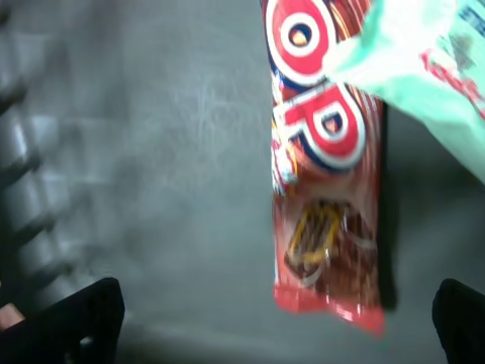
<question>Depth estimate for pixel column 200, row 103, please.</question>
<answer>5.8 inches</answer>
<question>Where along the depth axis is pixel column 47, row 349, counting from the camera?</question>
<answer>2.9 inches</answer>
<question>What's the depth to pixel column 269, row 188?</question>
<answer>5.9 inches</answer>
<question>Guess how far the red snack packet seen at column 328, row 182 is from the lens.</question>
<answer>4.9 inches</answer>
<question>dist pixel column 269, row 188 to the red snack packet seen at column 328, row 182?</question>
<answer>1.3 inches</answer>
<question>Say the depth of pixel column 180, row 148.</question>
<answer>6.2 inches</answer>
